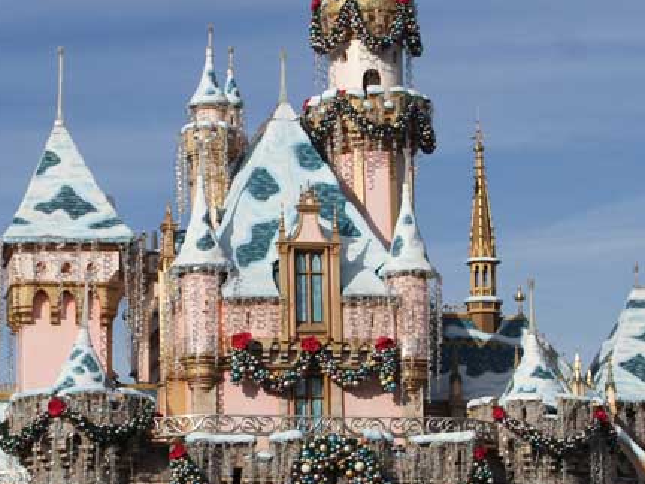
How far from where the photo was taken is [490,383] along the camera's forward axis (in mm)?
53773

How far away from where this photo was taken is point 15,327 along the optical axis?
5285 cm

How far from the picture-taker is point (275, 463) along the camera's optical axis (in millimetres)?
46755

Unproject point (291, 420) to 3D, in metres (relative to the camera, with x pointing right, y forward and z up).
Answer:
(-0.65, 48.21, -3.79)

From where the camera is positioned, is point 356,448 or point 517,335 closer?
point 356,448

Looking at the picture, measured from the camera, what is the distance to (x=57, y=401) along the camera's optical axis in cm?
4587

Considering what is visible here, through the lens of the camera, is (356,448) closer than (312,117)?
Yes

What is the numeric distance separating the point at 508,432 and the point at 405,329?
11.1 feet

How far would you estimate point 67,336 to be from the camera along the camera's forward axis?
5267 centimetres

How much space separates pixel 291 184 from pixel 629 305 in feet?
34.5

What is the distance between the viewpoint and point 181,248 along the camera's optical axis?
50405mm

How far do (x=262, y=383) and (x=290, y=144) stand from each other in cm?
641

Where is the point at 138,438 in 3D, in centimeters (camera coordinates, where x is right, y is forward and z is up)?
(-381, 4676, -406)

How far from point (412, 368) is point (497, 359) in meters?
4.98

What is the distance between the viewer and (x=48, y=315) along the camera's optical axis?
5283cm

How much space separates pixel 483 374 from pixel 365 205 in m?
4.89

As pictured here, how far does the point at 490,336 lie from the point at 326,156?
590 centimetres

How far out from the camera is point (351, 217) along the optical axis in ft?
170

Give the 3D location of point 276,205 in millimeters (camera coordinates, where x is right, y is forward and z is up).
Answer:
(-1036, 51642, 832)

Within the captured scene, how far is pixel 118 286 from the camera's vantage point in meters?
53.1
